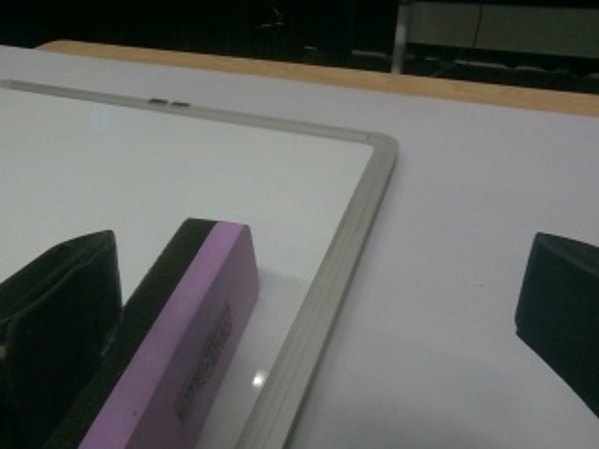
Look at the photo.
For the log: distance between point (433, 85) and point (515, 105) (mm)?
86 mm
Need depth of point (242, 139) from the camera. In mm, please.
326 mm
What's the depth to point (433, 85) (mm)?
452 mm
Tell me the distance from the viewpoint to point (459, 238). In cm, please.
24.8 cm
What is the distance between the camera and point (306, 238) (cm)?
24.3 cm
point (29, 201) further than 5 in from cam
yep
